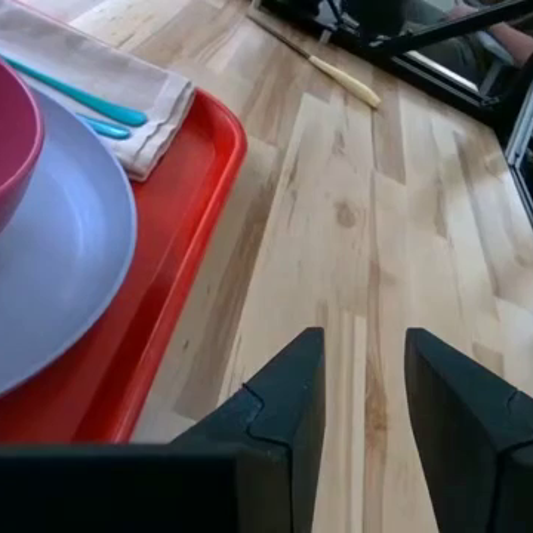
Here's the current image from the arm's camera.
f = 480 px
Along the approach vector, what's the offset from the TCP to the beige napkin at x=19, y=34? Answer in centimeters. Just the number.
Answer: 30.1
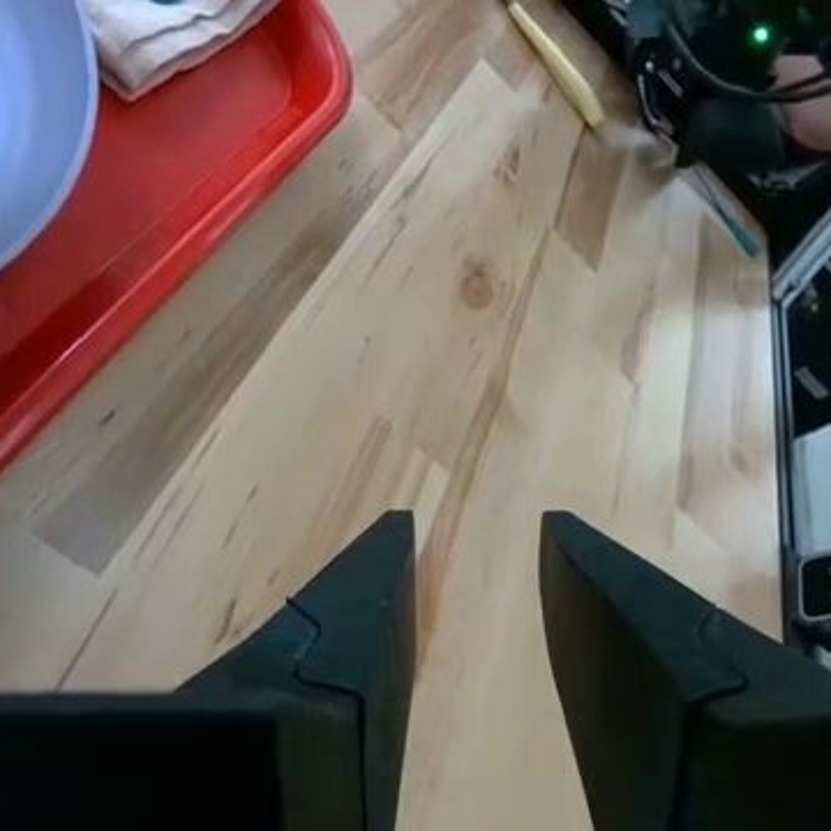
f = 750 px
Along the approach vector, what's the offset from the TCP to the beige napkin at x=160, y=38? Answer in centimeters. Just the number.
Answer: 22.1
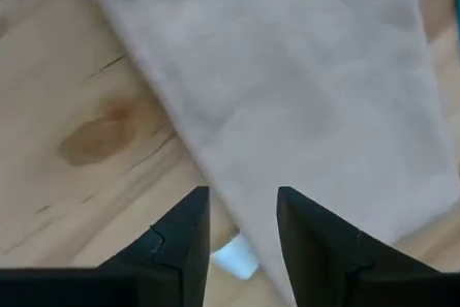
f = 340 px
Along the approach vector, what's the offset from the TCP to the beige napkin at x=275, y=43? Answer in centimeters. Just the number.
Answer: 5.5
